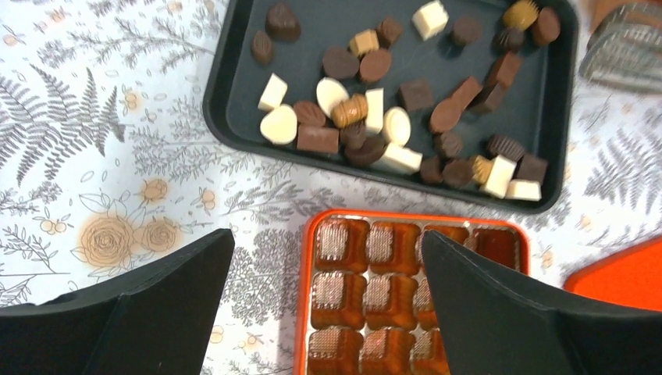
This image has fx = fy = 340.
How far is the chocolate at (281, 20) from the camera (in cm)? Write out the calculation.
Real span ≈ 2.9 cm
Endpoints: (266, 19), (298, 23)
Span in the image = √((298 - 266)² + (23 - 19)²) = 32 px
Distance = focal length · real span / span in the image = 340 · 2.9 / 32 = 30.8 cm
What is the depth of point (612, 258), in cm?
34.8
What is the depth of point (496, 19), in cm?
35.7
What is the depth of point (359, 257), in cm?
29.0
